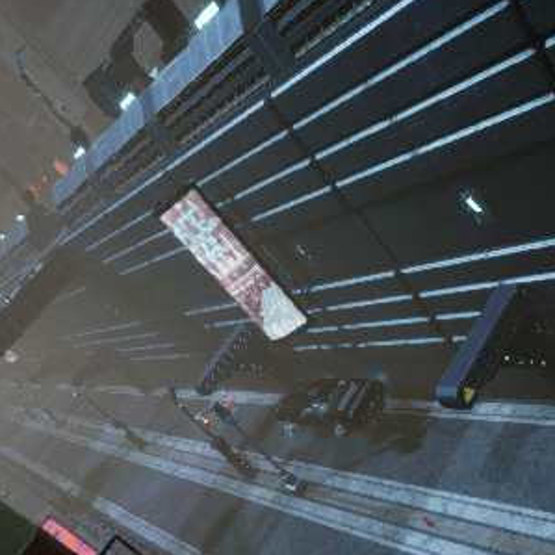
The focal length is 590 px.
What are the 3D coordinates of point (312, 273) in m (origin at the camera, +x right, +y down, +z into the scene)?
(1.07, 0.03, 20.50)

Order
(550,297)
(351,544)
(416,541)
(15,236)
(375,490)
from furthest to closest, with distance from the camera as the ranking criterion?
(15,236) > (375,490) > (351,544) > (416,541) > (550,297)

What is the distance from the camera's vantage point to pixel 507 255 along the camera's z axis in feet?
49.8

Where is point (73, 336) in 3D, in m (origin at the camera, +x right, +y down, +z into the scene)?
(-15.42, 4.54, 42.96)

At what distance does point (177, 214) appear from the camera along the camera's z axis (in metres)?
22.1

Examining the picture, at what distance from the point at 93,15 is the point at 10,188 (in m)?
26.5

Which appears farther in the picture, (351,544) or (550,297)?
(351,544)

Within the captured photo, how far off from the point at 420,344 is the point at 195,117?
9.86m

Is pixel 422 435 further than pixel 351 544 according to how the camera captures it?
Yes

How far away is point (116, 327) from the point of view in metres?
35.8

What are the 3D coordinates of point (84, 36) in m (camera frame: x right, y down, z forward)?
(-11.43, -13.66, 36.21)

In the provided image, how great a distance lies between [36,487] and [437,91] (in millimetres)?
38846

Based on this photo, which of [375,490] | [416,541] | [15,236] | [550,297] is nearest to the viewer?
[550,297]

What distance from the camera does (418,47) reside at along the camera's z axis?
42.7ft

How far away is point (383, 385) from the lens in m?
22.0

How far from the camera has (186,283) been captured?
1033 inches

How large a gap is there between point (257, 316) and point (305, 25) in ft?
41.6

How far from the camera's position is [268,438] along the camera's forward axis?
26569 mm

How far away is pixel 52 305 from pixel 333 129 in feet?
98.9

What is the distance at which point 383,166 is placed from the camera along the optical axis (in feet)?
50.4

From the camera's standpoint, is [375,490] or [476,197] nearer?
[476,197]

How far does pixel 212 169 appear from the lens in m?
19.1

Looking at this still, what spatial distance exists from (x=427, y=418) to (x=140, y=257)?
13.8 metres
